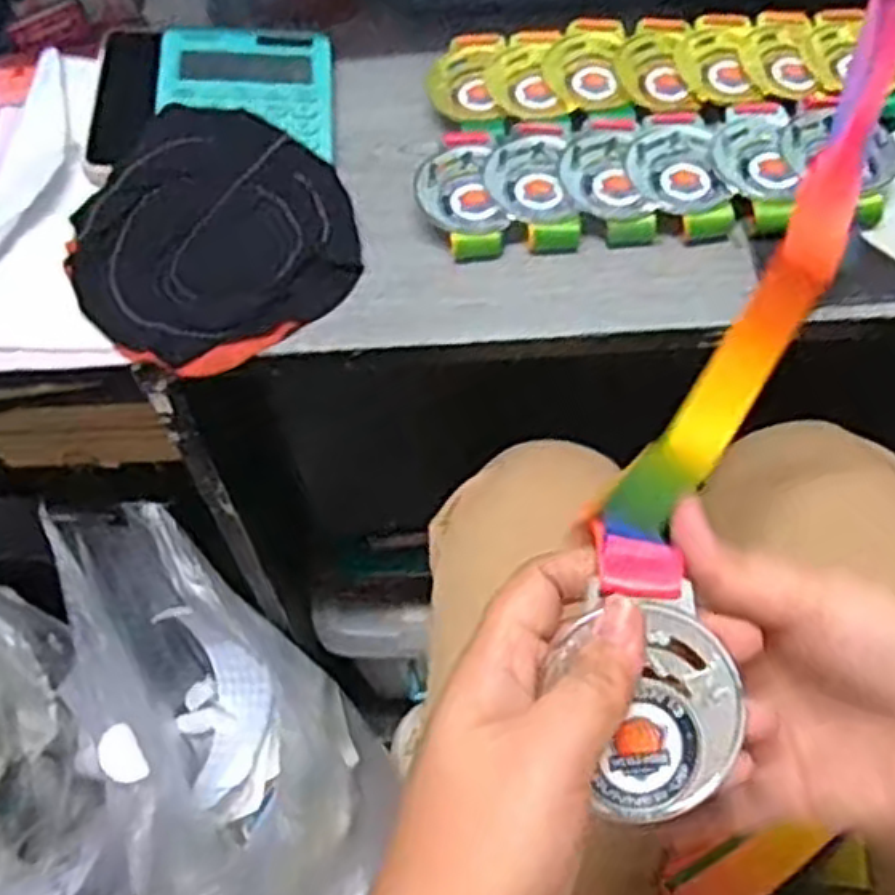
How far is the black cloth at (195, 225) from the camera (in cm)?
53.1
